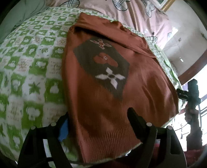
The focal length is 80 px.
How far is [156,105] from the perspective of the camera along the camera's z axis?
20.0cm

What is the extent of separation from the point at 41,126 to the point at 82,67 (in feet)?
0.424

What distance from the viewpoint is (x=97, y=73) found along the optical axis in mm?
159

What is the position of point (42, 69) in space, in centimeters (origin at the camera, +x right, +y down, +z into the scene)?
(-11.0, -3.1, 11.8)

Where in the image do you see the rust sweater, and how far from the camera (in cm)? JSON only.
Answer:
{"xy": [106, 90], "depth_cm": 14.4}

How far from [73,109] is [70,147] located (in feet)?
0.186

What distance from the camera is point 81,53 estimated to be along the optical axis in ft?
0.553

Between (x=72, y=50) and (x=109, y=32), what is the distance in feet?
0.598

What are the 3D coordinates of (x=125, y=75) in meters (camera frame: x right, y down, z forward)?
(0.061, -0.028, 0.194)

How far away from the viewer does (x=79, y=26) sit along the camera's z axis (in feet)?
0.650

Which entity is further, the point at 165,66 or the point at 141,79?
the point at 165,66

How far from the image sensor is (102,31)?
23.3cm

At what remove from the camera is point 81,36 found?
0.201m

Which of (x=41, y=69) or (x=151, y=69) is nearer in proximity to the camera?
(x=41, y=69)

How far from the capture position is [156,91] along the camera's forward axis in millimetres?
228

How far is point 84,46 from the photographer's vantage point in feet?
0.607

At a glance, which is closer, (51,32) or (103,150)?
(103,150)

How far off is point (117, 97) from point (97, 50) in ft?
0.449
